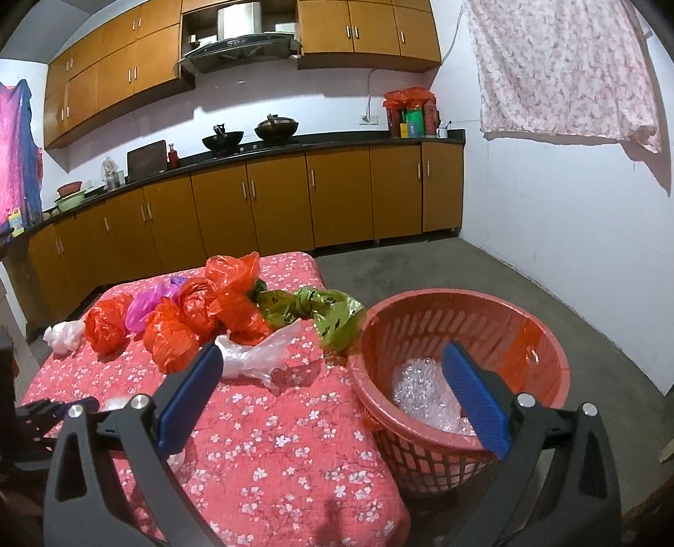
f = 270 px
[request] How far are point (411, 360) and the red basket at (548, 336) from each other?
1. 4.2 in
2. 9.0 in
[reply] 2.
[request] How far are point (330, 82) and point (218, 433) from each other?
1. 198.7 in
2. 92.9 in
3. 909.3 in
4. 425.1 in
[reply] 2.
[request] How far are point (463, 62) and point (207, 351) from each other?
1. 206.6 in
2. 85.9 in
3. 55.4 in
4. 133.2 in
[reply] 2.
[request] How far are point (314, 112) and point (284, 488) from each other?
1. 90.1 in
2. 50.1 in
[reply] 1.
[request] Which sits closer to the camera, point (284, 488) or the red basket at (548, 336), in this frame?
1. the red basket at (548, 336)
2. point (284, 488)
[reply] 2.
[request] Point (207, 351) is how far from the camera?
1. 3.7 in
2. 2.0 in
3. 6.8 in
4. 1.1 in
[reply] 1.
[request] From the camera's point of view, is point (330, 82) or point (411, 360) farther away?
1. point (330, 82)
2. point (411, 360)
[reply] 1.
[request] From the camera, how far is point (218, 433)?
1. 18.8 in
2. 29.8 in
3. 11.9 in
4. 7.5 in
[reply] 4.
